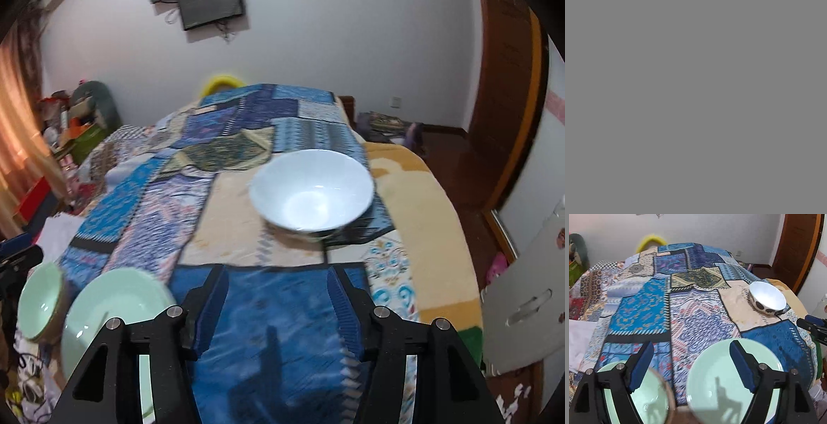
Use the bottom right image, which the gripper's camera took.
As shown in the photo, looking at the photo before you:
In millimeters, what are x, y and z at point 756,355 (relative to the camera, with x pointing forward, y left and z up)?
(222, -124, -79)

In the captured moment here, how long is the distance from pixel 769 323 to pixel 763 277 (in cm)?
180.4

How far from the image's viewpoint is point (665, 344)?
10.53 inches

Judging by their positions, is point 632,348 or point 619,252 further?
point 619,252

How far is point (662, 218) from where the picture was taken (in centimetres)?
94.3

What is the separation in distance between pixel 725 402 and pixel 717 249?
0.838 meters

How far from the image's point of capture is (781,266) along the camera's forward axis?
5.292 feet

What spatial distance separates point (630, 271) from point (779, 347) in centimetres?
75.1

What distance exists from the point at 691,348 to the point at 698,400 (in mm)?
113

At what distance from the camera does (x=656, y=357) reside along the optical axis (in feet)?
0.796

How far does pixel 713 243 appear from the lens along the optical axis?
54.19 inches

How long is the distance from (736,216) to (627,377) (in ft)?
6.032

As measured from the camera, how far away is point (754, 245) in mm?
1529

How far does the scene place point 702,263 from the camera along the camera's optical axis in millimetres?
561

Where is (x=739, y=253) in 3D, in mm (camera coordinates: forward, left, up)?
(1606, -669, 1010)

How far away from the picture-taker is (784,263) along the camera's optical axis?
4.996ft

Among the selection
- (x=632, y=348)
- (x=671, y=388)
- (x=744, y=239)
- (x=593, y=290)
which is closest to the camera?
(x=671, y=388)

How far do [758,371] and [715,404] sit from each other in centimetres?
14.3

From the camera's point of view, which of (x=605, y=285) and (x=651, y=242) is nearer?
(x=605, y=285)

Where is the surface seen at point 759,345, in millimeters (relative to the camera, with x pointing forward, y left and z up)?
(230, -132, -58)

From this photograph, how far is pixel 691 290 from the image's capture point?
377 millimetres

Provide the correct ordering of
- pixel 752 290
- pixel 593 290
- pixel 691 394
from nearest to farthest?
pixel 691 394 → pixel 752 290 → pixel 593 290

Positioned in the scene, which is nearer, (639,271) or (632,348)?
(632,348)
